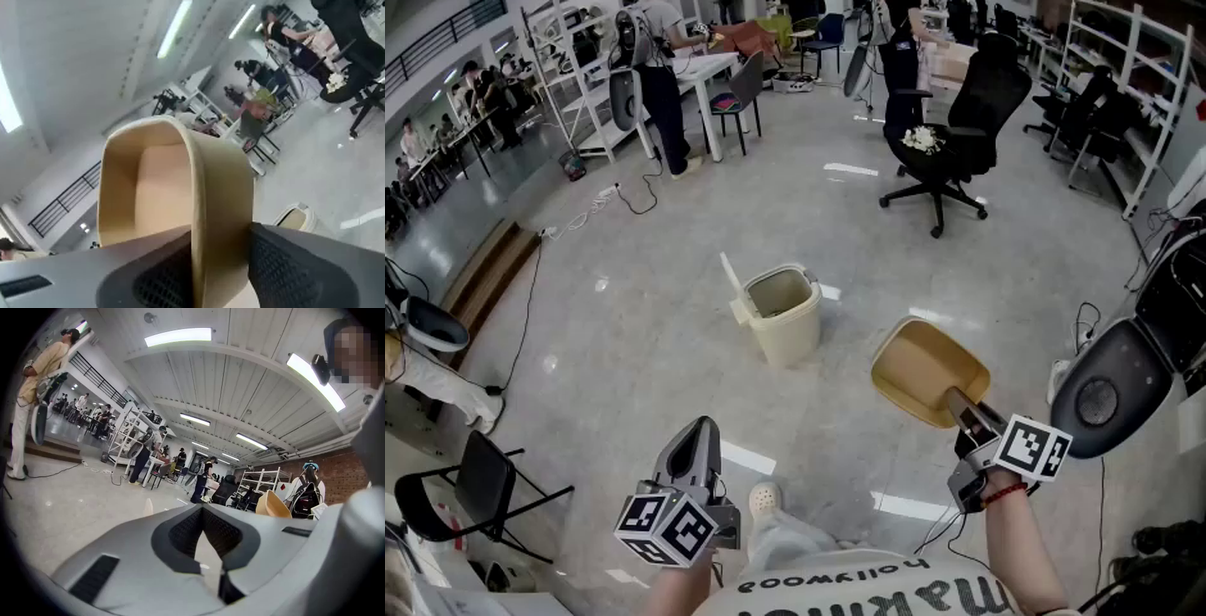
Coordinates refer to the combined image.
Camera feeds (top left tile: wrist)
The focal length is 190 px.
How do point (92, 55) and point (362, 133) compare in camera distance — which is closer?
point (362, 133)

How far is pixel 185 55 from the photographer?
4.407 m

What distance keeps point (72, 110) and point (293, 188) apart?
329.2 cm

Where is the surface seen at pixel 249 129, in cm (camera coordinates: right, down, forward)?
(68.9, -29.2, 220.9)

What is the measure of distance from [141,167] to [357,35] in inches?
63.84

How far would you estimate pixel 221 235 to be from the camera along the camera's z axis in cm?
9.5

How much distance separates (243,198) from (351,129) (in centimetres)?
164.0

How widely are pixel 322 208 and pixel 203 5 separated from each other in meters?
3.969

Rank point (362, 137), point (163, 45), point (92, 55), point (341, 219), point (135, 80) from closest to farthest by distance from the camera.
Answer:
point (341, 219), point (362, 137), point (92, 55), point (163, 45), point (135, 80)

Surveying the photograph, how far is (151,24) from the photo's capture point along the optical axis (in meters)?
2.483

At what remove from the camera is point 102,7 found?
5.767 ft

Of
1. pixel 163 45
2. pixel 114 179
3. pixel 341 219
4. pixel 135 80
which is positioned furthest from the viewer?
pixel 135 80

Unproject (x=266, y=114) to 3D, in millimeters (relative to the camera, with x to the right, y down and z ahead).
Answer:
(1586, -834, 3763)

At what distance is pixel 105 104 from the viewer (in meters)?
3.561

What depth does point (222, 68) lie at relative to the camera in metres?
4.716

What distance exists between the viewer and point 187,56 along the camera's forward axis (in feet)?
14.514

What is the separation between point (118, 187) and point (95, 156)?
4.829 meters

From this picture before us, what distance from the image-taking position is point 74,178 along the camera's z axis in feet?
13.624

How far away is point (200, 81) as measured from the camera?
4955 mm

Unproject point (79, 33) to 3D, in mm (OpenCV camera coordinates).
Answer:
(-1383, -1339, 1844)

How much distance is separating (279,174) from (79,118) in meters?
3.319

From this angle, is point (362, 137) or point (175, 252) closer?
point (175, 252)

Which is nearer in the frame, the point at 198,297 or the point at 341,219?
the point at 198,297
